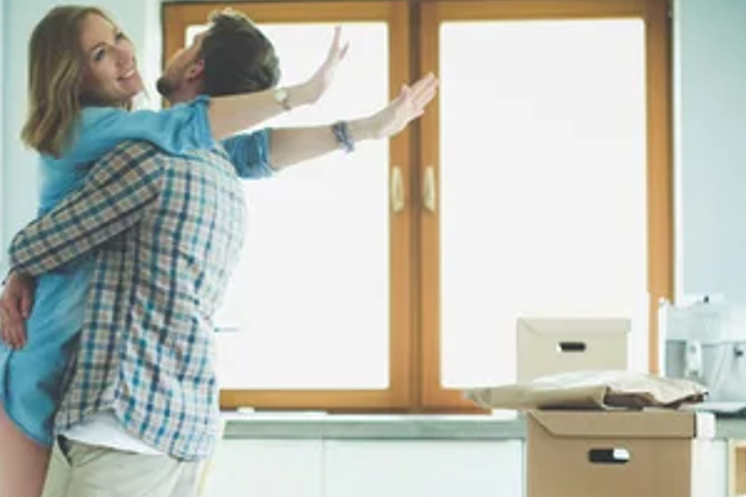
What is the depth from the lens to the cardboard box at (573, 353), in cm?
434.4
